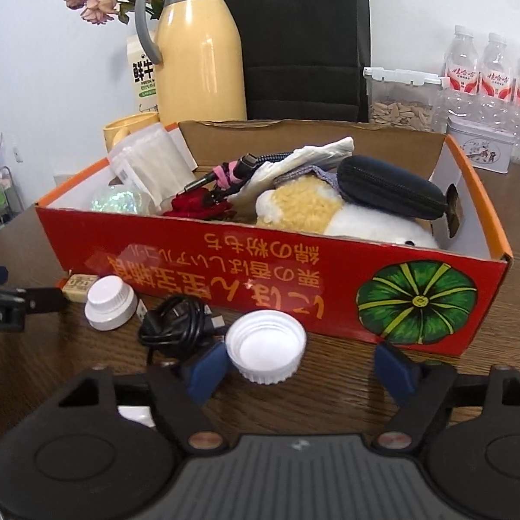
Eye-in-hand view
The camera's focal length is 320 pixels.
Operator: Checking: how far is the red cardboard box from my camera right now? A rough figure will do.
Robot: 6 in.
Operator: How far does the camera sit from the white bottle cap at (266, 341)? A rough figure will do.
Robot: 6 in.
Operator: narrower than 3.4 in, the white bottle cap at (266, 341)?
Robot: Yes.
